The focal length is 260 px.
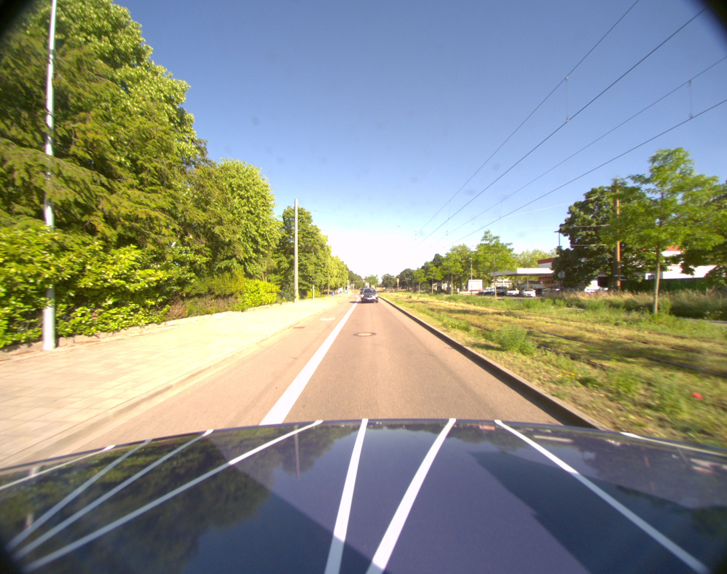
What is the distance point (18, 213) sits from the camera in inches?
233

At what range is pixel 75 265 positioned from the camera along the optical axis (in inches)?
235

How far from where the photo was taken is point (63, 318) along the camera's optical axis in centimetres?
643

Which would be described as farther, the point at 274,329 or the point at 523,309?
the point at 523,309

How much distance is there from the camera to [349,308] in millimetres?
21312

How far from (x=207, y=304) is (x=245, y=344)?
616 centimetres

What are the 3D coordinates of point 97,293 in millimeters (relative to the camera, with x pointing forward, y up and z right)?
(6770, -183, -6911)

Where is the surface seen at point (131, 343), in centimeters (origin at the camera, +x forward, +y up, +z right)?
(739, -161, -660)

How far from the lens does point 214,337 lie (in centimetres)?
838

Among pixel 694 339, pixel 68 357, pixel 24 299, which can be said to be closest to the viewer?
pixel 24 299

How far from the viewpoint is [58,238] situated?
20.3ft

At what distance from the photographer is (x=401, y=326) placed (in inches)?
445

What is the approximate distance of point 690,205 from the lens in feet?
31.0

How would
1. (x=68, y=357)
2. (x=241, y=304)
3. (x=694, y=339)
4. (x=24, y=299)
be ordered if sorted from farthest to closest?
1. (x=241, y=304)
2. (x=694, y=339)
3. (x=68, y=357)
4. (x=24, y=299)

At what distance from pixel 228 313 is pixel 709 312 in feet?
82.0

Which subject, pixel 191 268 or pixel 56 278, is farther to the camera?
pixel 191 268

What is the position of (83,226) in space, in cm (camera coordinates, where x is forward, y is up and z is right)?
(759, 174, -811)

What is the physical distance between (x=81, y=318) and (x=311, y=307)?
574 inches

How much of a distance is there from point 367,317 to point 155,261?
967 cm

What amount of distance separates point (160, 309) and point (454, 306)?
2083 centimetres

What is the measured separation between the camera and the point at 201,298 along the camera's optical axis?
11865 millimetres

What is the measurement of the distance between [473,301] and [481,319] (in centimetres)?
1181

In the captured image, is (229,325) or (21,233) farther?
(229,325)
